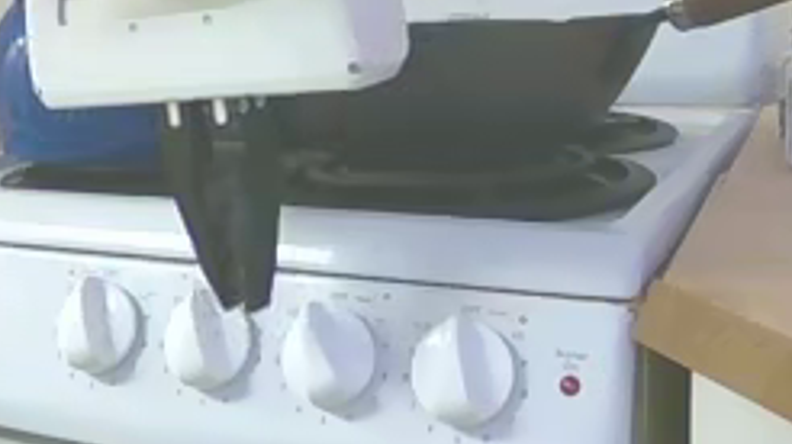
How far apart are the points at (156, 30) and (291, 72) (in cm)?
7.5
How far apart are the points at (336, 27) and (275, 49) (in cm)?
3.4
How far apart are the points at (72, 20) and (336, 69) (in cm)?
15.2
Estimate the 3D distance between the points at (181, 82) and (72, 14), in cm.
7.4
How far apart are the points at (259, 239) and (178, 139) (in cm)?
5.8
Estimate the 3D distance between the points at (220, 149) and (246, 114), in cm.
2.2
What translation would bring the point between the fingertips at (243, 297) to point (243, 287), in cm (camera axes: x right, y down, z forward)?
0.0, -0.7, -1.6
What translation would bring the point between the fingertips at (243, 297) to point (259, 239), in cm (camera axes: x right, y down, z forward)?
0.7, -2.8, -1.0
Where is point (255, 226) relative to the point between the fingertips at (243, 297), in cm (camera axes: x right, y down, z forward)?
0.6, -3.4, -1.3
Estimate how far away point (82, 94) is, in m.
0.604
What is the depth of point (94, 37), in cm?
59.0
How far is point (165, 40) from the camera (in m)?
0.563
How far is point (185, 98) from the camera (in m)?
0.578
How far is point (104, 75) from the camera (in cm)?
59.1
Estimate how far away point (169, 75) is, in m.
0.565
